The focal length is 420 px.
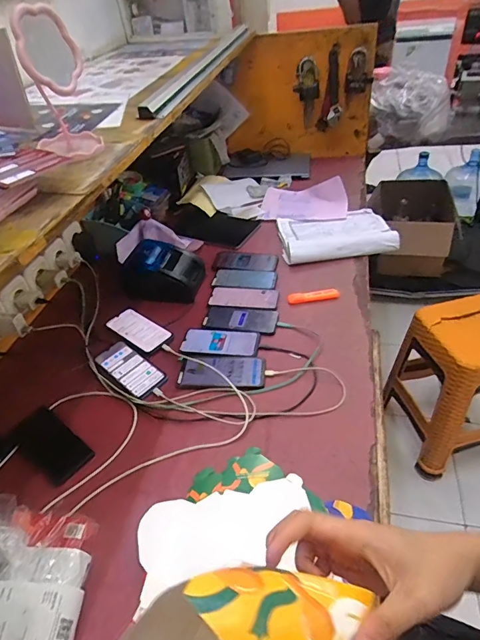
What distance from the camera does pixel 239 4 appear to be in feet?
4.887

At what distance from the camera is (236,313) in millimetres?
973

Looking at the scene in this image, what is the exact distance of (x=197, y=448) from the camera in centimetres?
70.9

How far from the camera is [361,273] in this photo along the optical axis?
109.0 cm

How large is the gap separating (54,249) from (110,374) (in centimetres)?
39.5

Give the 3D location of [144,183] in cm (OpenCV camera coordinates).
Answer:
(-30.7, -44.0, 134.8)

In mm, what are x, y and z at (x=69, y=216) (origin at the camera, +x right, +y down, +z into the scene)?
(-208, -126, 511)

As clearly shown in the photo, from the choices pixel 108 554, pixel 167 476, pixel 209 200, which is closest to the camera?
pixel 108 554

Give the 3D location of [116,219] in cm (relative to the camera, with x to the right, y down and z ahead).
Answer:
(-36.2, -29.2, 122.0)

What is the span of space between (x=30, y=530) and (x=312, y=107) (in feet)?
5.223

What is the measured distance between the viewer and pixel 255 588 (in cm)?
24.3

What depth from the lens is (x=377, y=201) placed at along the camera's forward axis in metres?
2.494

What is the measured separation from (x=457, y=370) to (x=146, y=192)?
110.6 cm

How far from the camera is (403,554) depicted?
0.277 m

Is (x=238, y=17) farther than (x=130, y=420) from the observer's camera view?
Yes

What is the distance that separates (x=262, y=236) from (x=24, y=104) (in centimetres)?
68.6

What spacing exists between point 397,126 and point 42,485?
5.511 feet

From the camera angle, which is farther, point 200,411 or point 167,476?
point 200,411

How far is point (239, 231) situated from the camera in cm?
132.3

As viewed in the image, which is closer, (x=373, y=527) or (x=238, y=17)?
(x=373, y=527)

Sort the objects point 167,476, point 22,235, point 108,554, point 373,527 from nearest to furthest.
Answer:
point 373,527, point 22,235, point 108,554, point 167,476

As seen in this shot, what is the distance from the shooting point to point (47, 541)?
0.560 metres

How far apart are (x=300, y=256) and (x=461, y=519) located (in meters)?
1.055
